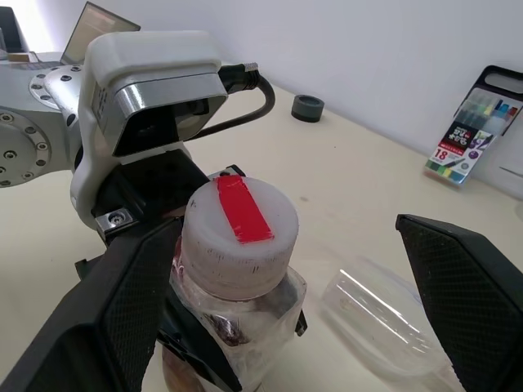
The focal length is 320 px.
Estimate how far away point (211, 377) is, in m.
0.119
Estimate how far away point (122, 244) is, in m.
0.075
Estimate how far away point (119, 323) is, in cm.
6.1
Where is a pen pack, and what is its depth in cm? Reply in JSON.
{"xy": [471, 122], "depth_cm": 53.3}
